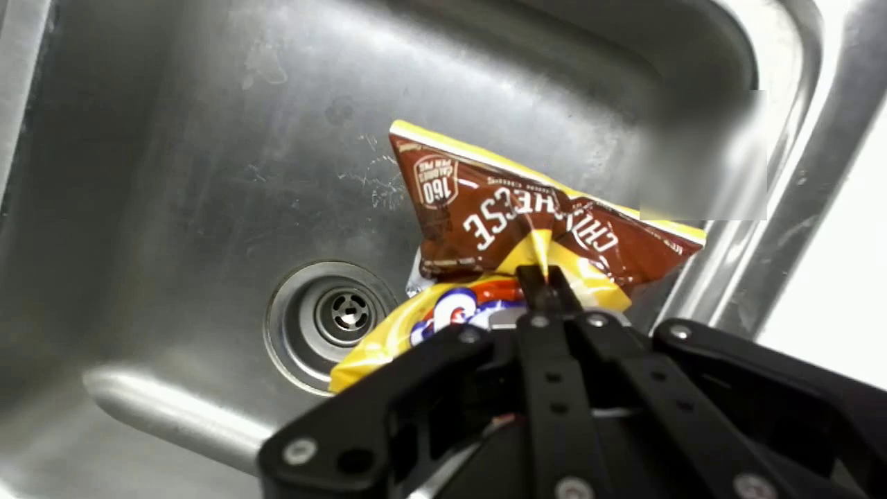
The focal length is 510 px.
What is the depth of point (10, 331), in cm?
34.4
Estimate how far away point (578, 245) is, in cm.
18.5
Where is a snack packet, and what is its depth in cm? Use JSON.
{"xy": [506, 219], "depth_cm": 18.0}
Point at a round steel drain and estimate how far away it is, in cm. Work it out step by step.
Pixel: (334, 300)
Edges: (280, 370), (359, 267)
Span in pixels = sqrt((359 - 280)^2 + (370 - 267)^2) = 130 px
Actual span ≈ 11.4 cm
Distance = focal length * actual span / span in pixels = 510 * 11.4 / 130 = 44.7 cm
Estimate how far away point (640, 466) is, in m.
0.085
